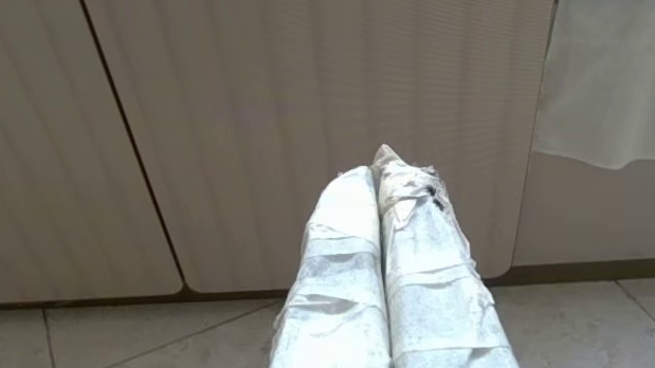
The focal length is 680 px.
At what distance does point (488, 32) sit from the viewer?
62.7 centimetres

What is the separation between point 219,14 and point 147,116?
5.57 inches

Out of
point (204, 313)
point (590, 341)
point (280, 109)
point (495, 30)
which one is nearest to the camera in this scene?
point (495, 30)

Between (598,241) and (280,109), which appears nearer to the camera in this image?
(280,109)

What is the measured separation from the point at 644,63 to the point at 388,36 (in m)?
0.247

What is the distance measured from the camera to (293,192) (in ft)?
2.501

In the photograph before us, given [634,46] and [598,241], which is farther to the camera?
[598,241]

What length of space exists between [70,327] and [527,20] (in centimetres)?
70.3

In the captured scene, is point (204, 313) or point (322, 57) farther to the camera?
point (204, 313)

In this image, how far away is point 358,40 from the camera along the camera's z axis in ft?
2.080

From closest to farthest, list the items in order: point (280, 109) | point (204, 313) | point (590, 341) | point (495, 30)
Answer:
point (495, 30) → point (280, 109) → point (590, 341) → point (204, 313)

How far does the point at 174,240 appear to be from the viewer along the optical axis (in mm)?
818

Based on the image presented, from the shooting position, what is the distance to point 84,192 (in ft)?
2.505

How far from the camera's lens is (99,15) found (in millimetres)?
614

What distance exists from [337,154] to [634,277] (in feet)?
1.481

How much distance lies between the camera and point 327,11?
615mm

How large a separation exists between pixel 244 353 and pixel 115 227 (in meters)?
0.230

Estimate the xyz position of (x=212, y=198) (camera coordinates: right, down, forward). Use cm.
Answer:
(-13.0, 1.7, 77.0)

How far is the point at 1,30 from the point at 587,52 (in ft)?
1.786

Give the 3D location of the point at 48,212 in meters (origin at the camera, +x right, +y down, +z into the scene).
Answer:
(-0.325, 0.033, 0.785)

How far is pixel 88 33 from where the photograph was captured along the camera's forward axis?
2.059ft

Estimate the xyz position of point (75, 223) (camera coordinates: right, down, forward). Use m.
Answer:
(-0.298, 0.048, 0.799)

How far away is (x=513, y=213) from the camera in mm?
780
